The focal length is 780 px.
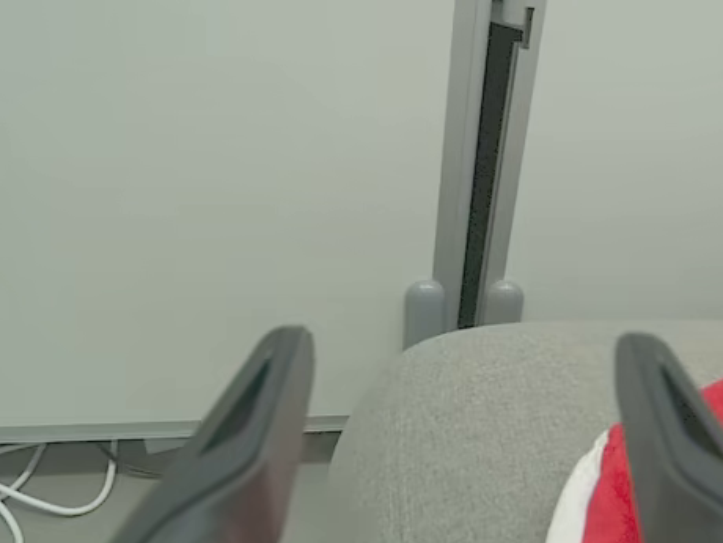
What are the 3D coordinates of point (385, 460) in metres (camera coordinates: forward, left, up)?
(0.393, -0.012, -0.097)

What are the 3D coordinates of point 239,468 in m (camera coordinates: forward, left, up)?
(0.082, 0.013, -0.020)

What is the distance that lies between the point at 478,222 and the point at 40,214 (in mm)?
393

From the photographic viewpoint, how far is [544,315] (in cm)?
79.3

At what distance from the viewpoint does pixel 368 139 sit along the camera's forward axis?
69.6 cm

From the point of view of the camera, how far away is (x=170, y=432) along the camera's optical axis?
32.53 inches

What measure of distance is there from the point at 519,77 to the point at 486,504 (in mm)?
450

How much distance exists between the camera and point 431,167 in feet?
2.331

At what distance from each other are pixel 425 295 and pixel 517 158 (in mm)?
162

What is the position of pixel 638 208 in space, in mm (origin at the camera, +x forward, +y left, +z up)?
(739, -272, 63)

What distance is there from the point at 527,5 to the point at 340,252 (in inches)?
10.93

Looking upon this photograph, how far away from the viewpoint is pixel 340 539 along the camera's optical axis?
0.389 m

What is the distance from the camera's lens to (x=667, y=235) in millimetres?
755

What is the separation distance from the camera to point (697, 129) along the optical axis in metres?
0.703

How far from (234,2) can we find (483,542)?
0.485 m

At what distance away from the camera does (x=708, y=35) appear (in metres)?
0.661

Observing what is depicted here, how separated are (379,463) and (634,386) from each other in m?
0.318

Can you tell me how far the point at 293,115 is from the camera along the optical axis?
682 millimetres
